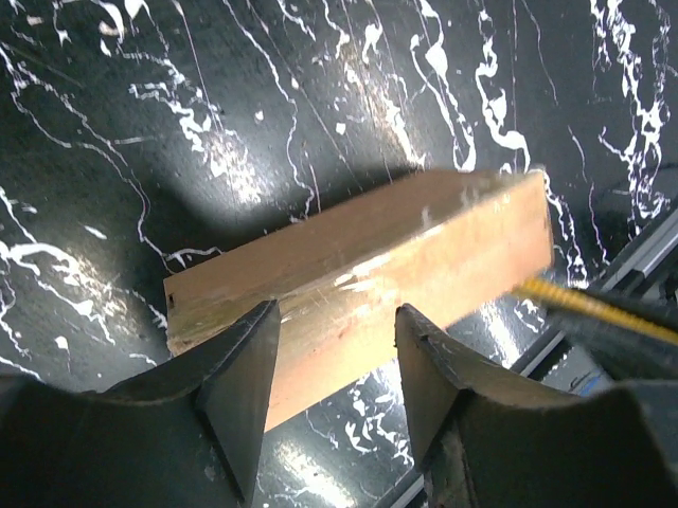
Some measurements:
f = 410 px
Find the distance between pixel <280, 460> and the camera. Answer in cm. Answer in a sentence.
The camera is separated from pixel <280, 460> by 28.2 cm.
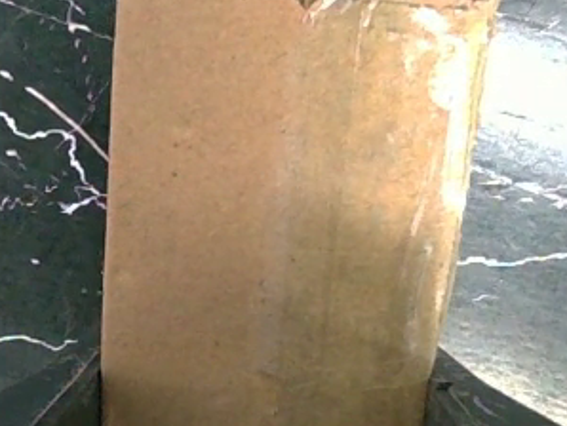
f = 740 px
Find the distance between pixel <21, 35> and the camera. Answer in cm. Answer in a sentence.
The camera is separated from pixel <21, 35> by 19.2 cm.
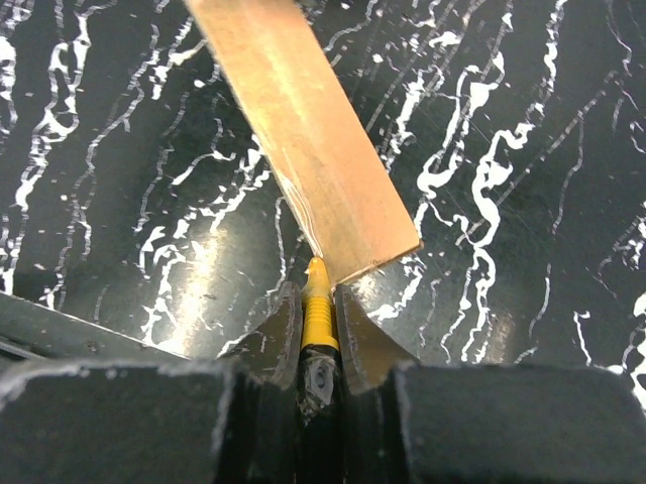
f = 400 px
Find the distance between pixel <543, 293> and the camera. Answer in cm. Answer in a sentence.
The camera is separated from pixel <543, 293> by 28.3 cm.
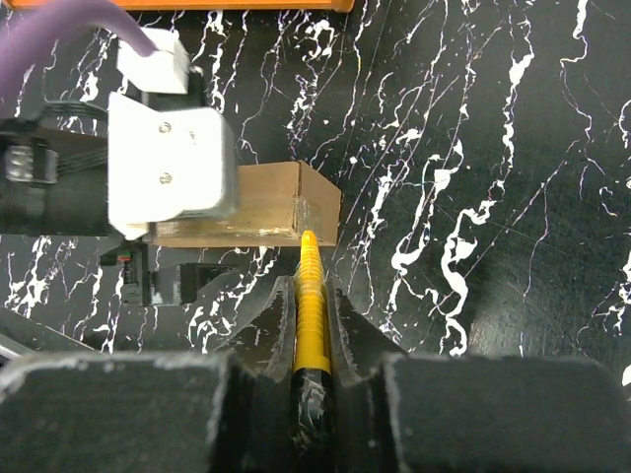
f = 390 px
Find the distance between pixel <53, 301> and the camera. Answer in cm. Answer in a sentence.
The camera is separated from pixel <53, 301> by 44.9 cm.
